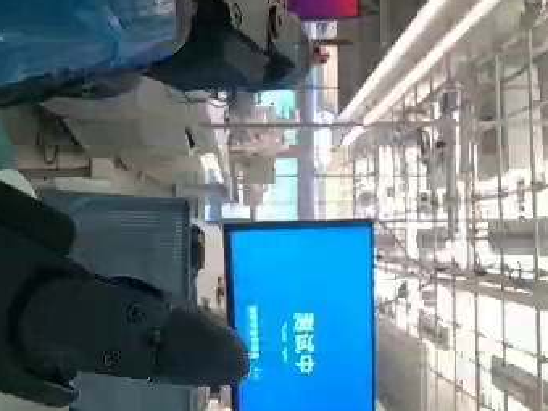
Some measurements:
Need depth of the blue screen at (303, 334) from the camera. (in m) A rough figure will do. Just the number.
1.5
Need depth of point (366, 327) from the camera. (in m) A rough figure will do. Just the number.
1.5
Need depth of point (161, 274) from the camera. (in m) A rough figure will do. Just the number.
1.1
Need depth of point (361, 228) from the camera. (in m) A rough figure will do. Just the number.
1.5
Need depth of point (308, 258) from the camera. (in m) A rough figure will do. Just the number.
1.5
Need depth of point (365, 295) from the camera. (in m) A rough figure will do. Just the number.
1.5
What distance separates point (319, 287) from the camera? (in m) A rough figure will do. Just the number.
1.5
